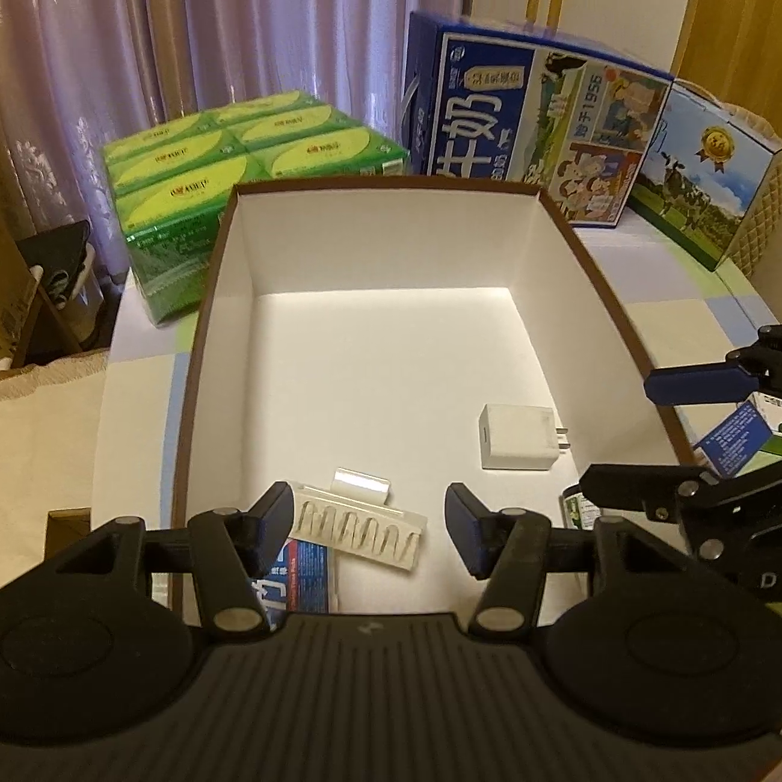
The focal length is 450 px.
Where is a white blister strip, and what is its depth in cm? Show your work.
Location: (379, 533)
Edge pixels: (345, 552), (359, 499)
Size in the image = √((359 - 345)² + (552 - 499)²) = 55 px
Real size ≈ 3.1 cm
Depth = focal length × real size / size in the image = 450 × 3.1 / 55 = 25.4 cm
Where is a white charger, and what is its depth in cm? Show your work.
Location: (519, 435)
Edge pixels: (523, 469), (524, 406)
Size in the image = √((524 - 523)² + (469 - 406)²) = 63 px
Real size ≈ 4.5 cm
Depth = focal length × real size / size in the image = 450 × 4.5 / 63 = 32.1 cm
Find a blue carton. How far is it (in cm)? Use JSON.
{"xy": [559, 112], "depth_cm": 36.1}
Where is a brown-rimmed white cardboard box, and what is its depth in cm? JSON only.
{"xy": [366, 313], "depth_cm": 39.0}
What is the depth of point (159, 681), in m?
0.044
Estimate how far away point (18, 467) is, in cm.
56.0
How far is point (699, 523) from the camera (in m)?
0.105
